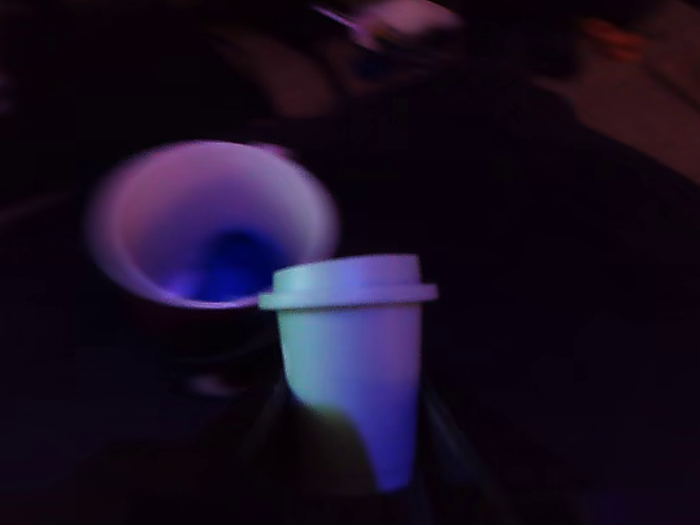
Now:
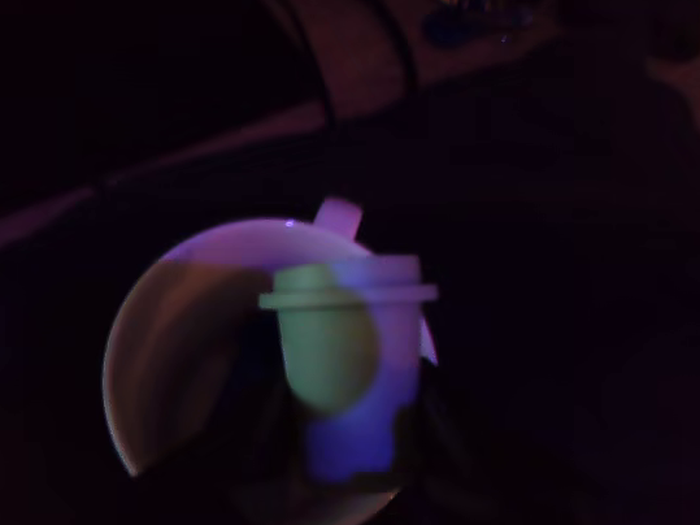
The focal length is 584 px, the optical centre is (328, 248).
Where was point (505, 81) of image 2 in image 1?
[416, 94]
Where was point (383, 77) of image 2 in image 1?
[321, 98]
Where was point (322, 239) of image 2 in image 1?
[249, 149]
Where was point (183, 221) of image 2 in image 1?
hidden
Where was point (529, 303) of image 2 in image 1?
[434, 236]
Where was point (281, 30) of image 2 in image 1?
[242, 72]
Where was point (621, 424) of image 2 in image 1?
[509, 312]
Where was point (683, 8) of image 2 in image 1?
[559, 38]
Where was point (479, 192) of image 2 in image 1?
[395, 166]
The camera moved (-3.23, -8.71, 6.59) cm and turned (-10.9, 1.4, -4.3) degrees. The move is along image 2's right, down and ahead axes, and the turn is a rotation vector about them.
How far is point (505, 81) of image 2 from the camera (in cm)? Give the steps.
In image 1: (416, 94)
Lens distortion: small
With the camera's turn undone = (416, 94) rotated by (10.9, -1.4, 4.3) degrees = (424, -25)
Shift in y = -25 - 81 = -106 px
Pixels from centre = -25 - 248 = -273 px
Depth = (focal length * move down - pixels from centre * move ahead) / shift = (584 * (-8.71) - (-273) * 6.59) / (-106) = (-5086.64 - (-1799.07)) / (-106) = -3287.57 / (-106) = 31.0 cm
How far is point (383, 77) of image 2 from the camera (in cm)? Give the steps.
In image 1: (321, 98)
Lens distortion: small
With the camera's turn undone = (321, 98) rotated by (10.9, -1.4, 4.3) degrees = (322, -29)
Shift in y = -29 - 77 = -106 px
Pixels from centre = -29 - 248 = -277 px
Depth = (focal length * move down - pixels from centre * move ahead) / shift = (584 * (-8.71) - (-277) * 6.59) / (-106) = (-5086.64 - (-1825.43)) / (-106) = -3261.21 / (-106) = 30.8 cm
